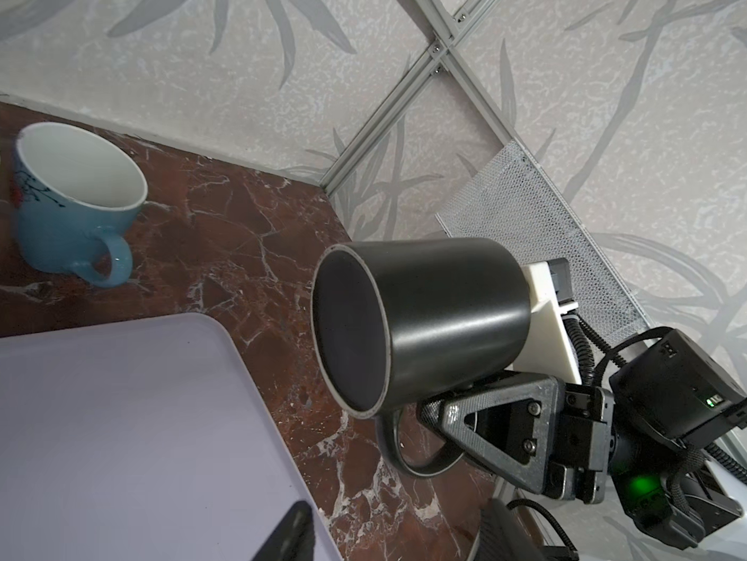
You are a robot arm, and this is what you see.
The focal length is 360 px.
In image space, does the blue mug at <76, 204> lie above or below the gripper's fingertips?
The blue mug at <76, 204> appears above the gripper's fingertips in the 2D image.

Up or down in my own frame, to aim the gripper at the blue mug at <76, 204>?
It's up.

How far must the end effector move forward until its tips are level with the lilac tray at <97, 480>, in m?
Still 0.132m.

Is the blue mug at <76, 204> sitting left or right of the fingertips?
My answer: left.

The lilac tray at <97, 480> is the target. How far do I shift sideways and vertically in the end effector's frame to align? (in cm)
You'd move 22.6cm left and 13.8cm down.

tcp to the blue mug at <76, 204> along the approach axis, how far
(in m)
Something like 0.214m.

